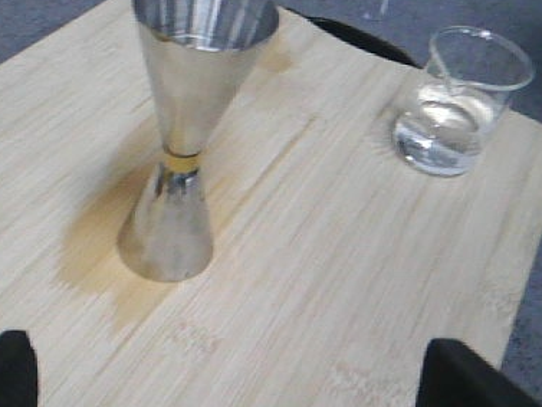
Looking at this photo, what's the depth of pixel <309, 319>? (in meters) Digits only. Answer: 0.288
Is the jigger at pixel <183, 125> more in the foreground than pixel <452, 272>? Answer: yes
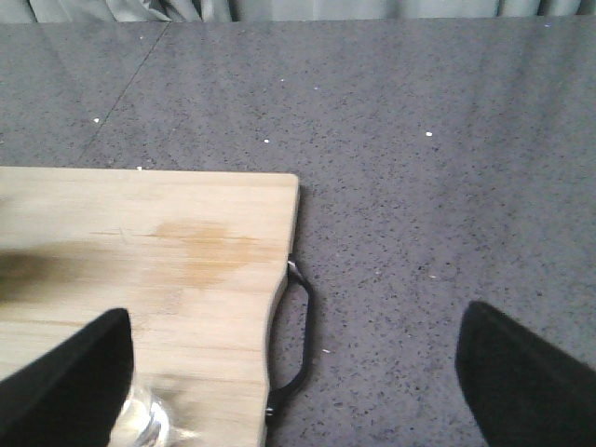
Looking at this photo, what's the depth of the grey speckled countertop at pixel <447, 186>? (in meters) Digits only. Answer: 0.382
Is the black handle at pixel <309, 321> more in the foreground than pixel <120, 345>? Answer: no
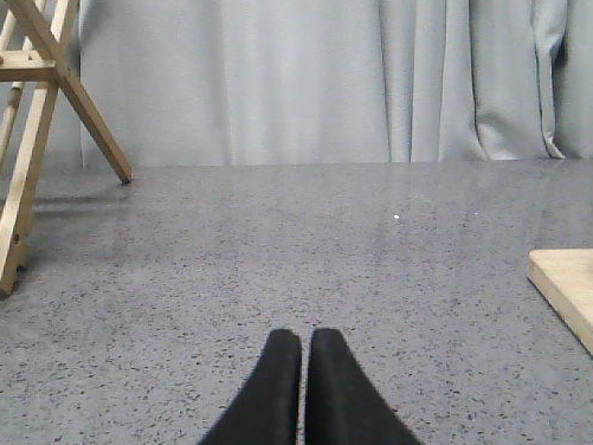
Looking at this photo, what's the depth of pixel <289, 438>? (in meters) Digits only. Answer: 0.077
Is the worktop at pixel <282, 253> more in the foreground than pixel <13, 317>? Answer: no
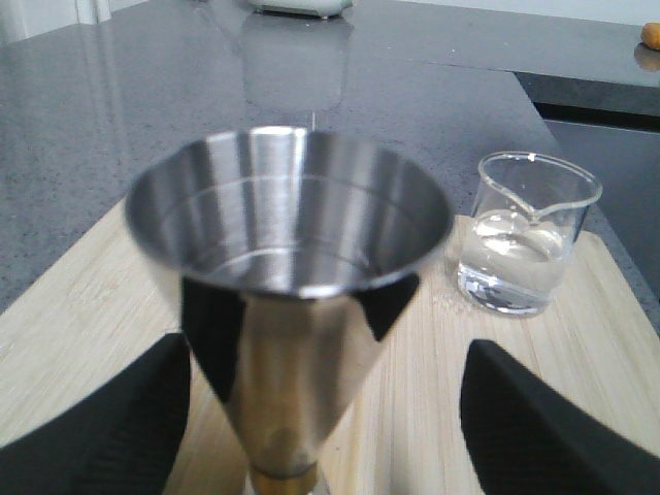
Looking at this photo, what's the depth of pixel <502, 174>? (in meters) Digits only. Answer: 0.232
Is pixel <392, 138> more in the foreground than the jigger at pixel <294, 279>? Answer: no
